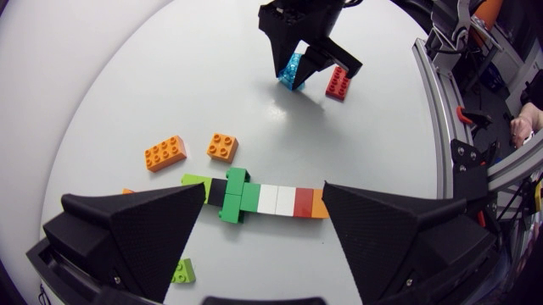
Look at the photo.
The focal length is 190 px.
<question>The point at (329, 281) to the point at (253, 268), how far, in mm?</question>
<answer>94</answer>
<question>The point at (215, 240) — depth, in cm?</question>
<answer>21.0</answer>
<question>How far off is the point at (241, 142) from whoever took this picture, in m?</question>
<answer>0.266</answer>
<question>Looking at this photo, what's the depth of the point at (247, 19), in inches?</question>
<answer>16.3</answer>
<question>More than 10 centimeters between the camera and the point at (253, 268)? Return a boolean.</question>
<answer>true</answer>
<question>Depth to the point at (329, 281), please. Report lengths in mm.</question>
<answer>172</answer>
